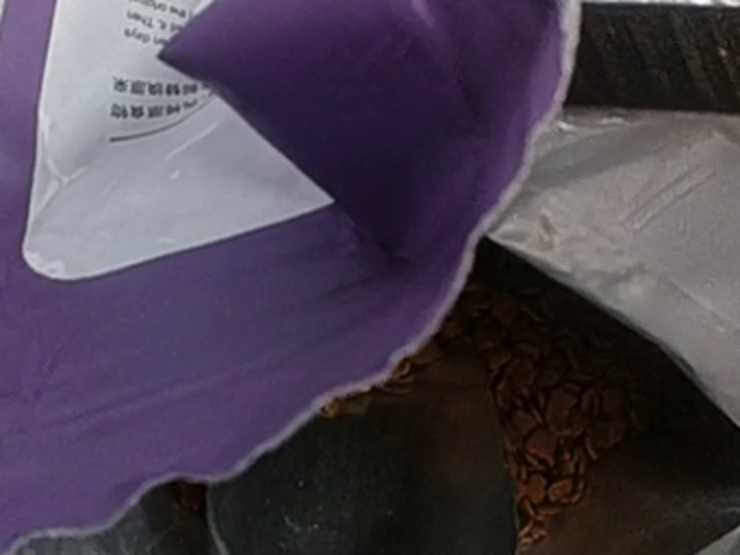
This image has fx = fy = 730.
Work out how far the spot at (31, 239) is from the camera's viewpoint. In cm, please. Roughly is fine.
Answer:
Roughly 9 cm from the viewpoint.
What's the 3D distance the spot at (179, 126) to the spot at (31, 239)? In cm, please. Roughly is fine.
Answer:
It comes to 3 cm.
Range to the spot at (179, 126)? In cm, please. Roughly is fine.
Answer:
Depth: 11 cm.
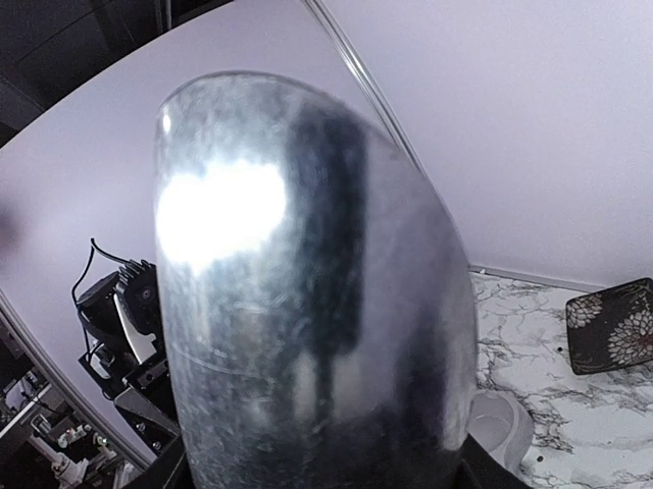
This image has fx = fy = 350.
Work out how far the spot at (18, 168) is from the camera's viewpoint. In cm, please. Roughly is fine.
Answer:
Roughly 57 cm from the viewpoint.
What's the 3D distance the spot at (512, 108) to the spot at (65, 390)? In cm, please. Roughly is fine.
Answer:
It comes to 111 cm.
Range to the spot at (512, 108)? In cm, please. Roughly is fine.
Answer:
Depth: 55 cm.
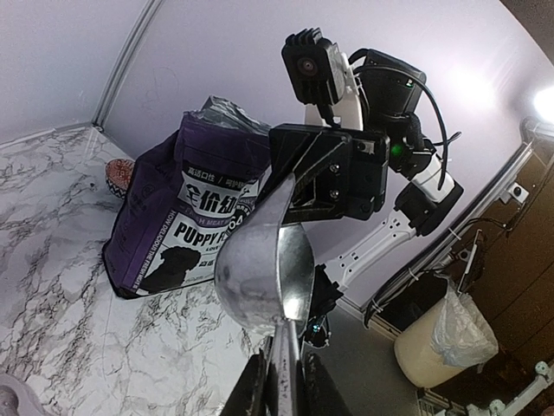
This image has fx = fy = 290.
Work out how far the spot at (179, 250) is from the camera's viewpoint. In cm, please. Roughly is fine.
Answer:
Roughly 39 cm from the viewpoint.
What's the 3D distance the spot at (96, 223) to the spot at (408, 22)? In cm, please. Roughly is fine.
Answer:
It comes to 81 cm.
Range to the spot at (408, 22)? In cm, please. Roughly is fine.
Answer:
Depth: 55 cm.
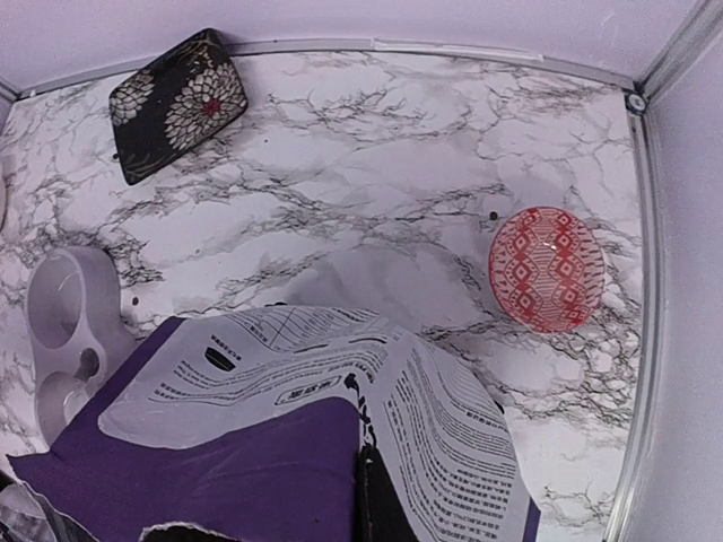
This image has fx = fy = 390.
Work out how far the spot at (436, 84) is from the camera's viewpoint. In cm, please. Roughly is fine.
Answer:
Roughly 43 cm from the viewpoint.
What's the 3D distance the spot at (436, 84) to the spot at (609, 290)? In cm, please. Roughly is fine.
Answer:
It comes to 31 cm.
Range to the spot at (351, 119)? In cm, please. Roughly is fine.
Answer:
Depth: 43 cm.
